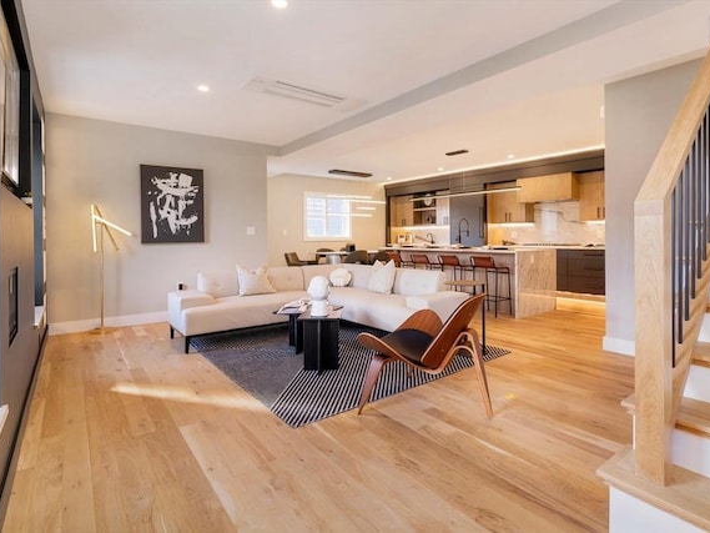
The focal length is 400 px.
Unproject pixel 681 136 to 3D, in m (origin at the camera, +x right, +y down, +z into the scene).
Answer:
(1.16, -0.46, 1.39)

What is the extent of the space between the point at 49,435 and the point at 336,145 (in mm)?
4671

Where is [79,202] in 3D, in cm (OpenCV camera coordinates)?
(-344, -79, 511)

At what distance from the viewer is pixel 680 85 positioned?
3336 mm

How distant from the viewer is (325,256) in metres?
9.41

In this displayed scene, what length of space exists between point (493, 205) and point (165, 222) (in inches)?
260

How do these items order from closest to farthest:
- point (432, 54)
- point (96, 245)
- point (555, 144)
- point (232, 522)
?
point (232, 522)
point (432, 54)
point (96, 245)
point (555, 144)

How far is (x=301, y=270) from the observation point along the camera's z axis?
18.4 ft

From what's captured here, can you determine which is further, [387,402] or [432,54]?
[432,54]

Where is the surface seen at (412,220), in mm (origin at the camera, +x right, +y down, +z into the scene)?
(1561, -1247, 10829)

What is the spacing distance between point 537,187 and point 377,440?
271 inches

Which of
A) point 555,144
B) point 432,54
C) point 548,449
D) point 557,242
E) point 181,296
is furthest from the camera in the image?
point 557,242

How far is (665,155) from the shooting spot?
1.35 meters

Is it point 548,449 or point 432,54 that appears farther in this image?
point 432,54

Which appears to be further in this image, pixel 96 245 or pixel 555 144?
pixel 555 144

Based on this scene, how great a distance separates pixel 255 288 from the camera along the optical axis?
15.9ft

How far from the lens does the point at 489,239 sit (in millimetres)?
8952

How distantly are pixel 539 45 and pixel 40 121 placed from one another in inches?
200

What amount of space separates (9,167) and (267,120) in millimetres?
3397

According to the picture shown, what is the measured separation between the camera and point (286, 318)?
471 centimetres

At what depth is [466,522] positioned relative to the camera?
1.57m

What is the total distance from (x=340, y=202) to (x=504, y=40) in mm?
7509

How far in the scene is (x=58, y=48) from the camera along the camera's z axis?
3283 millimetres
